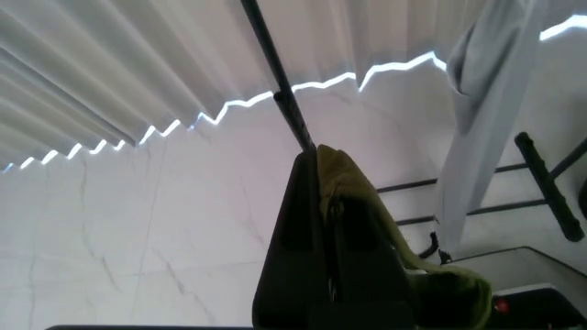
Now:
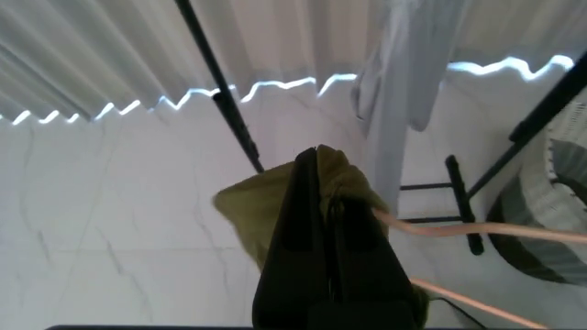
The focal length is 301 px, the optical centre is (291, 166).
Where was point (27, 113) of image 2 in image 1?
[79, 146]
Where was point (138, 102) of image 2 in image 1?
[177, 121]
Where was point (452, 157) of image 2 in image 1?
[524, 134]
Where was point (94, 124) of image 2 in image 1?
[140, 148]
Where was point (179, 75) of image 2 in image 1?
[215, 89]
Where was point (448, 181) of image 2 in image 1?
[522, 161]
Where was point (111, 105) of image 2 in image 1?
[153, 128]
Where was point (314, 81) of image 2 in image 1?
[353, 75]
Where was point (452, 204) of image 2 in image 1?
[532, 187]
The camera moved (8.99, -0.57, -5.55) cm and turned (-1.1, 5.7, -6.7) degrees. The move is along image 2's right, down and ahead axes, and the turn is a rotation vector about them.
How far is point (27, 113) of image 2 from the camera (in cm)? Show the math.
Match in image 1: (79, 146)
Lens distortion: small
Corrected for the turn = (79, 146) rotated by (1.1, -5.7, 6.7) degrees = (35, 110)
Parallax in x = 35 - 27 = 8 px, too small to triangulate
Depth ≈ 171.3 cm
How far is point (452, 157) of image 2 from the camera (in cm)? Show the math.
Match in image 1: (524, 134)
Lens distortion: small
Corrected for the turn = (524, 134) rotated by (1.1, -5.7, 6.7) degrees = (482, 154)
Parallax in x = 482 - 452 = 30 px
Pixels from centre = 482 - 291 = 191 px
Depth = (focal length × move right - pixels from centre × move ahead) / parallax = (301 × 8.99 - 191 × (-5.55)) / 30 = (2705.99 - (-1060.05)) / 30 = 3766.04 / 30 = 125.5 cm
